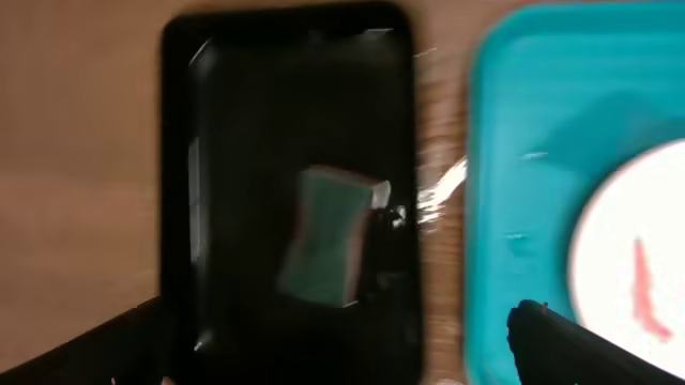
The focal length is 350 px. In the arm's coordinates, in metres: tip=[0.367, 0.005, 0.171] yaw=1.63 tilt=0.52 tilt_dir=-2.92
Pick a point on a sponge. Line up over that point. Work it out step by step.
Sponge: at (325, 237)
Where the gripper would land: (362, 249)
Offset right in the picture: about -0.026 m
Offset up in the picture: about 0.010 m
Picture right, in the arm's axes = (cos(yaw), sin(yaw)) = (cos(1.63), sin(1.63)) = (-0.059, 0.998)
Picture up, in the arm's axes = (-sin(yaw), cos(yaw)) = (-0.998, -0.059)
Move = offset right * picture right + offset up * picture up = -0.026 * (-0.059, 0.998) + 0.010 * (-0.998, -0.059) = (-0.008, -0.027) m
Target = tip + move = (0.367, 0.005) + (-0.008, -0.027) = (0.359, -0.022) m
Distance to move = sqrt((-0.008)^2 + (-0.027)^2) = 0.028 m
Lined up to begin with (within 0.02 m)? 0.028 >= 0.02, so no
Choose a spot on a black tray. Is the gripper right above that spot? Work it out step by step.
Black tray: at (246, 118)
Where the gripper would land: (362, 249)
Offset right in the picture: about -0.093 m
Offset up in the picture: about 0.104 m
Picture right, in the arm's axes = (cos(yaw), sin(yaw)) = (cos(1.63), sin(1.63)) = (-0.059, 0.998)
Picture up, in the arm's axes = (-sin(yaw), cos(yaw)) = (-0.998, -0.059)
Move = offset right * picture right + offset up * picture up = -0.093 * (-0.059, 0.998) + 0.104 * (-0.998, -0.059) = (-0.098, -0.099) m
Target = tip + move = (0.367, 0.005) + (-0.098, -0.099) = (0.269, -0.094) m
Distance to move = sqrt((-0.098)^2 + (-0.099)^2) = 0.139 m
Lined up (within 0.02 m)? 0.139 >= 0.02, so no
